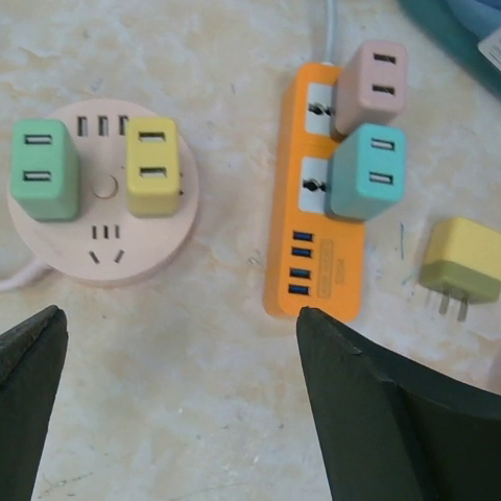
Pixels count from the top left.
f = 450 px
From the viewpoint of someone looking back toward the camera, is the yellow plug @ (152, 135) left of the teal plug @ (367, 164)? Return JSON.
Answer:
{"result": "no"}
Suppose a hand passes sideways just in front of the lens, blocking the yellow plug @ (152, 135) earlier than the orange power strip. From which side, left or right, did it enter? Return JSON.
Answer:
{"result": "left"}
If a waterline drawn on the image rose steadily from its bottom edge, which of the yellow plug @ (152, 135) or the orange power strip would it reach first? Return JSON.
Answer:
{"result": "the orange power strip"}
